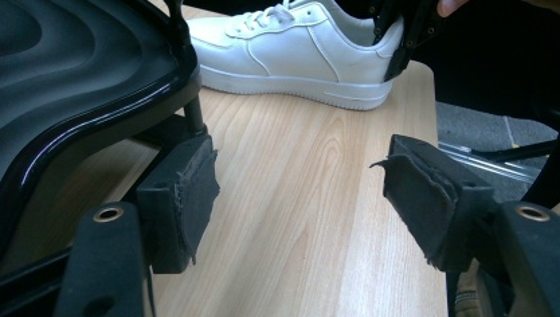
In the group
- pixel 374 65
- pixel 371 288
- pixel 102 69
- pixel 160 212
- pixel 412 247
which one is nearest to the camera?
pixel 160 212

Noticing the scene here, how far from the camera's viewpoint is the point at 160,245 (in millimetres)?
77

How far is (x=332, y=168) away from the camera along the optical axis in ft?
0.988

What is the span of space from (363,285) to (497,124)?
1.433 metres

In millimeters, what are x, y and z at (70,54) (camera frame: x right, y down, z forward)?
(-138, -69, 191)

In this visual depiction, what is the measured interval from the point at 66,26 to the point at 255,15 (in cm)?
19.6

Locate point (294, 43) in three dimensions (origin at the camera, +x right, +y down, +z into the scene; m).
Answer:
(0.016, -0.124, 0.314)

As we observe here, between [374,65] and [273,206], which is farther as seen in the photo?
[374,65]

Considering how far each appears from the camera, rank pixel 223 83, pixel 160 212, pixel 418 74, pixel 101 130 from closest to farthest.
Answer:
pixel 160 212
pixel 101 130
pixel 223 83
pixel 418 74

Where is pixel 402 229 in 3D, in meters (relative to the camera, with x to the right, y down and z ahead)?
(0.112, 0.064, 0.264)

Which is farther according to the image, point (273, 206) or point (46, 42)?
point (273, 206)

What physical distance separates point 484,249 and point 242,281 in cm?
18.8

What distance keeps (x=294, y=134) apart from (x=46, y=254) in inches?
9.55

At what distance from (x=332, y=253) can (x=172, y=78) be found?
7.24 inches

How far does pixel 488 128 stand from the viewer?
1.278m

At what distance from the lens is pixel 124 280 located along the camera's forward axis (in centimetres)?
5.2

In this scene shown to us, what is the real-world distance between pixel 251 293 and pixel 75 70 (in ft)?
0.644

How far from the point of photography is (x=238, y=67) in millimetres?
337

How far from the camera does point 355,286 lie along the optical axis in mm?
228

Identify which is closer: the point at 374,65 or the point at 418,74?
the point at 374,65

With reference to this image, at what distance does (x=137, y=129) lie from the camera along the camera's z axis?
0.188 meters

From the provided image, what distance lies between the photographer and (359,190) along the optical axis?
0.287 m

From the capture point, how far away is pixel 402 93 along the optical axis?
39.3cm
